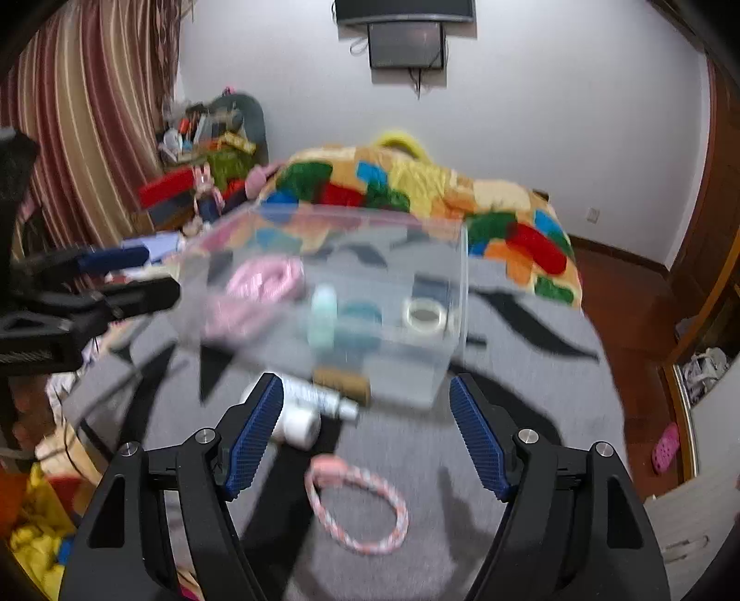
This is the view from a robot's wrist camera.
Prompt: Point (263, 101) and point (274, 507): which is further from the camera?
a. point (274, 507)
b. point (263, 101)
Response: b

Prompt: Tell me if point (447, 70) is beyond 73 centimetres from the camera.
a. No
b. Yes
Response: b

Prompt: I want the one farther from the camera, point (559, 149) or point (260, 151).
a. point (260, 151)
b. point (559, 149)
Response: a

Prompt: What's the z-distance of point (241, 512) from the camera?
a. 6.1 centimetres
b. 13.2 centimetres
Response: b

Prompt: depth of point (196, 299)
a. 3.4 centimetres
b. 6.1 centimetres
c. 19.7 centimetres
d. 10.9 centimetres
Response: c

